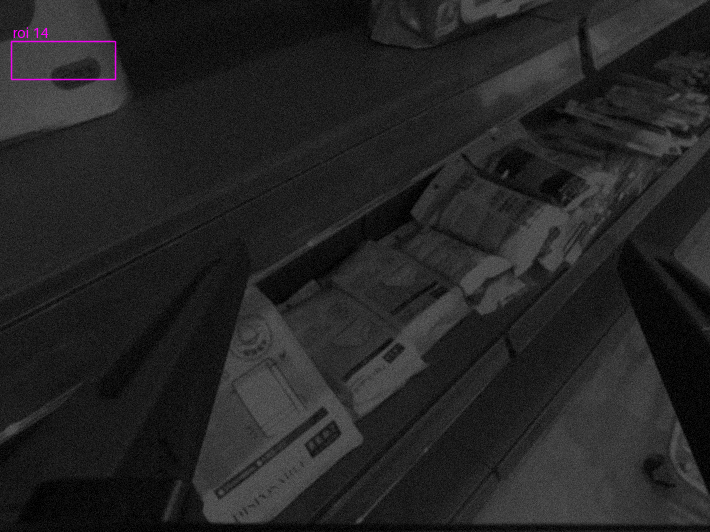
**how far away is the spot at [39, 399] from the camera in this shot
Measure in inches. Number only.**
8.2

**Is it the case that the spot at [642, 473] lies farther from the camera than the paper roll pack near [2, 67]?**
yes

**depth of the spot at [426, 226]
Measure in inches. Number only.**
33.5

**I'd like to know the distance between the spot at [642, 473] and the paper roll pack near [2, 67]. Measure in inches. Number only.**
48.5

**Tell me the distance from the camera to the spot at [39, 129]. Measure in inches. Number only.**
11.9

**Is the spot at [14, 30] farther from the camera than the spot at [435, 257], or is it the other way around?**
spot at [435, 257]

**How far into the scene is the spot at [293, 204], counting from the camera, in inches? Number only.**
10.3

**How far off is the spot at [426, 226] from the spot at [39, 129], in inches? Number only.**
24.9

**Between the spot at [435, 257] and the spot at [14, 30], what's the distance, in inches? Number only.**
23.1

